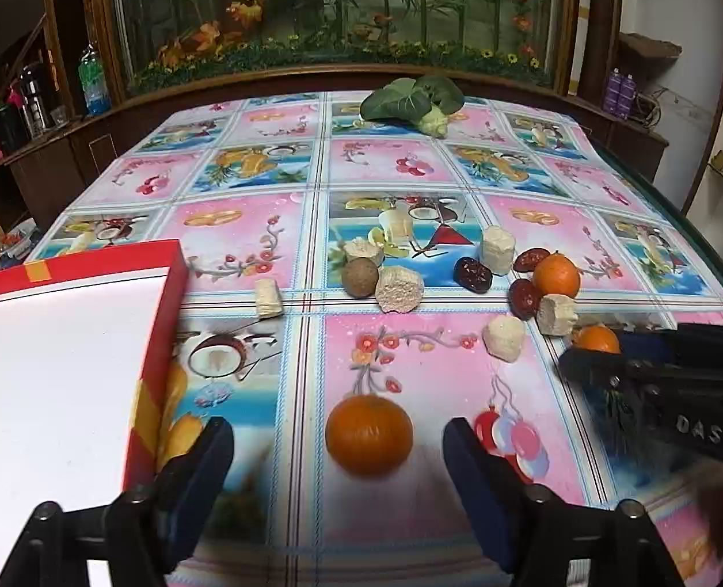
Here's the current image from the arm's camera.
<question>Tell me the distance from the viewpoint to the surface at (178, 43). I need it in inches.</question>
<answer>approx. 38.8 inches</answer>
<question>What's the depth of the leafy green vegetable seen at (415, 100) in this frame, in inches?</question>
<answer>approx. 16.9 inches</answer>
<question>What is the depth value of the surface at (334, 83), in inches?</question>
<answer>approx. 44.2 inches</answer>
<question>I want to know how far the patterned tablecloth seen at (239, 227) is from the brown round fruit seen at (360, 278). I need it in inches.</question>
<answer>approx. 5.1 inches</answer>
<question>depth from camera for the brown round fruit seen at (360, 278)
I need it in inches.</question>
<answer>approx. 8.0 inches</answer>
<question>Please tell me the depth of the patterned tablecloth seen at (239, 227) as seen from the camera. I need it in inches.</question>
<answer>approx. 10.8 inches</answer>
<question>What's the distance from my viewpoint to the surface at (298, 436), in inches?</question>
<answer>approx. 5.9 inches</answer>
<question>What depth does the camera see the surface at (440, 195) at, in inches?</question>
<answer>approx. 12.4 inches</answer>
